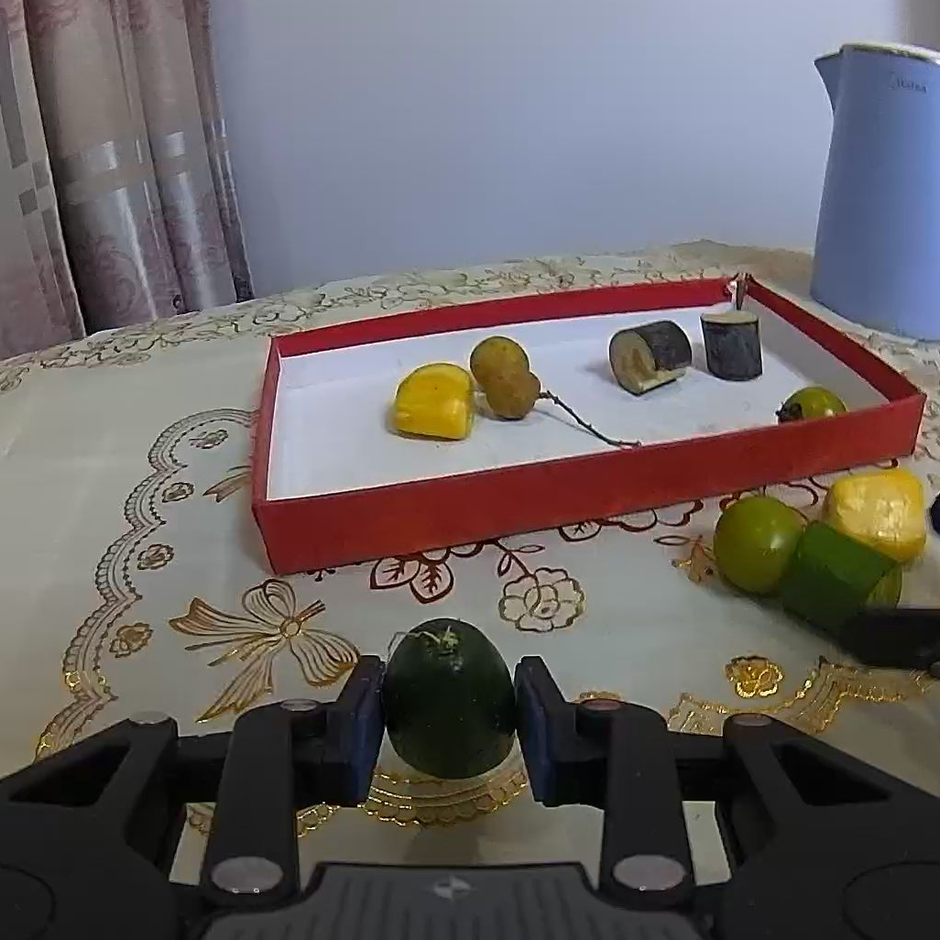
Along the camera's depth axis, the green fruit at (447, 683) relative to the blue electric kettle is closer.
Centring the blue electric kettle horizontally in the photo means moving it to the left.
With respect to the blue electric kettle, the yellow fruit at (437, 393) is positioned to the left in the frame.
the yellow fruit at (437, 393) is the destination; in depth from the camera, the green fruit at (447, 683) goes farther
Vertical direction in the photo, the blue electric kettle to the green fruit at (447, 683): down.
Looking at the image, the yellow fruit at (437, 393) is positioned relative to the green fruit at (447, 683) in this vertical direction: up.
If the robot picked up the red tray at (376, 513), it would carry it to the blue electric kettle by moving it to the right in the frame.
